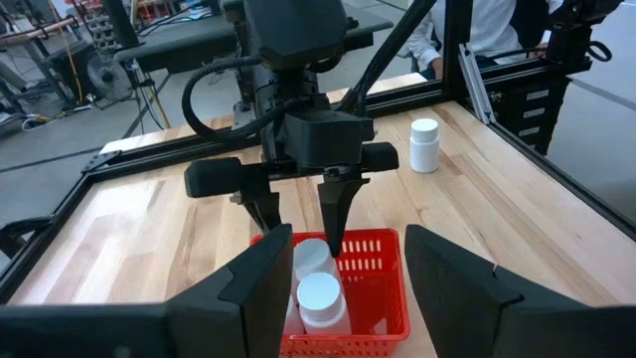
How far to the left or right of where the gripper is pointing is the basket at (383, 299)? A rough figure will do.

right by 2in

How far is the basket at (383, 299) in front of your fingers, counting only the direction they point? A rough figure will do.

8in

In the eye-in-hand camera, how far vertically is the basket at (383, 299) from the gripper's approach line? A rough figure will do.

down by 7in

